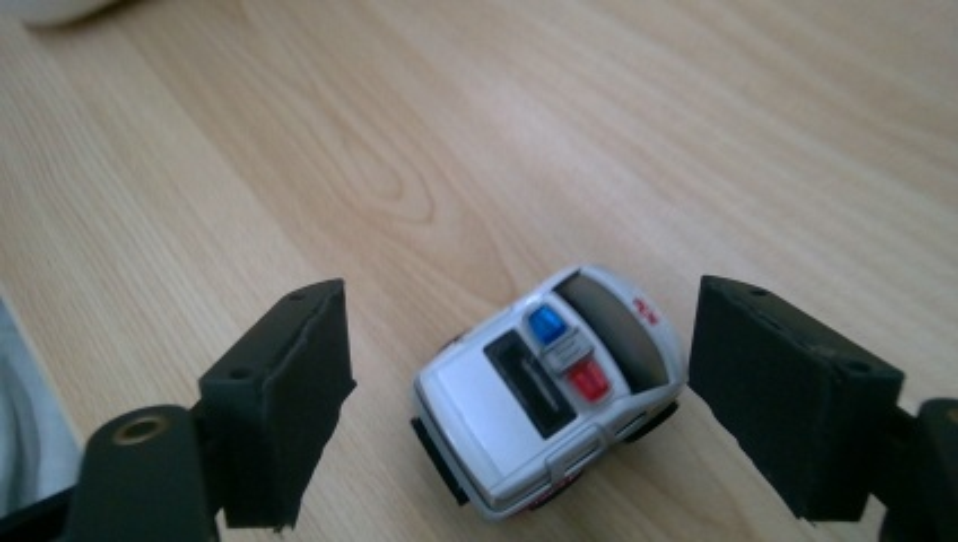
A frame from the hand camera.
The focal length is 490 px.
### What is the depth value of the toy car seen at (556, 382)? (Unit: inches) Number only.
4.2

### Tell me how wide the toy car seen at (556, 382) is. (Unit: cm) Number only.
3.8

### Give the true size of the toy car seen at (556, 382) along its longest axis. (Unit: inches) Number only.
2.5

